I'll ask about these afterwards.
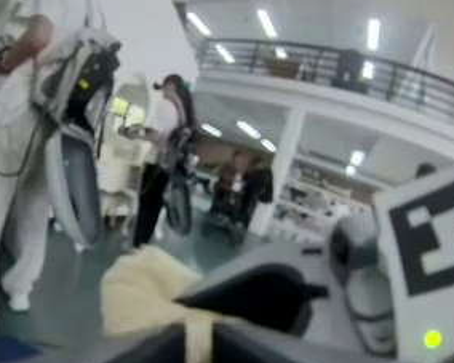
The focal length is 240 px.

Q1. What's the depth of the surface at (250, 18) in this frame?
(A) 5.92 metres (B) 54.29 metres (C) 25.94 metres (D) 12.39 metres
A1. (A) 5.92 metres

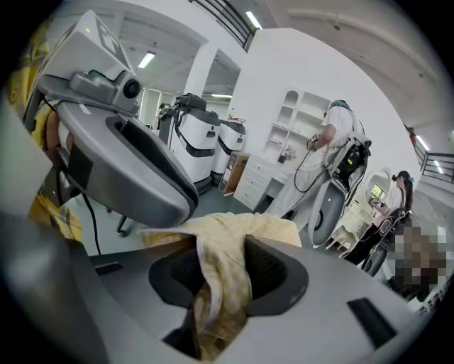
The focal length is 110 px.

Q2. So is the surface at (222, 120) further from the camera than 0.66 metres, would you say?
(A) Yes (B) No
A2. (A) Yes

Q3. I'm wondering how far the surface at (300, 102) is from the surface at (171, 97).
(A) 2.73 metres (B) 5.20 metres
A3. (B) 5.20 metres

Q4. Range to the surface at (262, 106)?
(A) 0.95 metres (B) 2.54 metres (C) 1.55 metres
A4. (C) 1.55 metres

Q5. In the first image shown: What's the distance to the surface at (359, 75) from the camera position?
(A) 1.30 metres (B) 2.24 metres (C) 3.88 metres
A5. (C) 3.88 metres

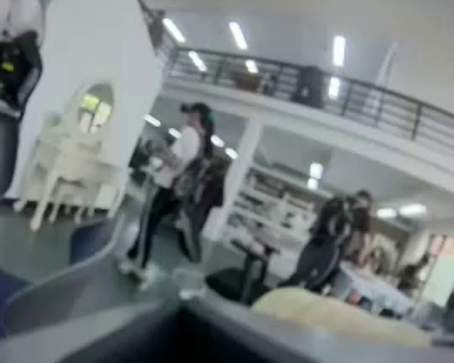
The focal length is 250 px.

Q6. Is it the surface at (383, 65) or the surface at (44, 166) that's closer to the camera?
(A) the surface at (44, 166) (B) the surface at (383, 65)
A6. (A) the surface at (44, 166)

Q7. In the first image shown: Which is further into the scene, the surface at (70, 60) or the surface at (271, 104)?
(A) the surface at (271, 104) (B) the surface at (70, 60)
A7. (A) the surface at (271, 104)

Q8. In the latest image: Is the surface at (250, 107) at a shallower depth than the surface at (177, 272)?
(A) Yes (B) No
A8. (B) No

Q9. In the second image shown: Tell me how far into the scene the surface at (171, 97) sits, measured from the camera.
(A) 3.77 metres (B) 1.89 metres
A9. (A) 3.77 metres

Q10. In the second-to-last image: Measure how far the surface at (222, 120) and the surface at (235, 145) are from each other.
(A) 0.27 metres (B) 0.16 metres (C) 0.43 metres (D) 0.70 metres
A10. (C) 0.43 metres

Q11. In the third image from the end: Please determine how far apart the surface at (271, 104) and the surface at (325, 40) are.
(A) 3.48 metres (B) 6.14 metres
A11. (A) 3.48 metres

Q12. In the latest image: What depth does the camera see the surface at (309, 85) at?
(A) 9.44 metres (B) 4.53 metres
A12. (B) 4.53 metres

